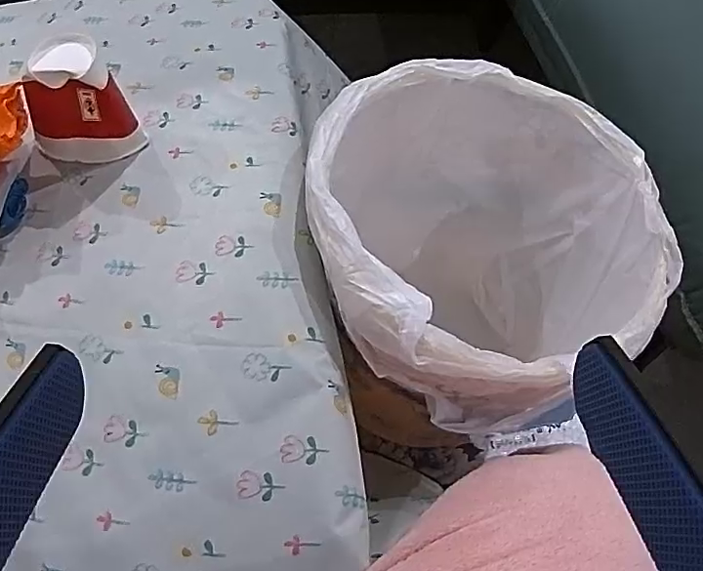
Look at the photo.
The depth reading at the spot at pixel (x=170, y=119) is 42.2 cm.
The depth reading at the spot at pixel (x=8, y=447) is 8.4 cm.
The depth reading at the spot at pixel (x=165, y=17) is 48.8 cm.
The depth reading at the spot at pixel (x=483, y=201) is 53.7 cm.
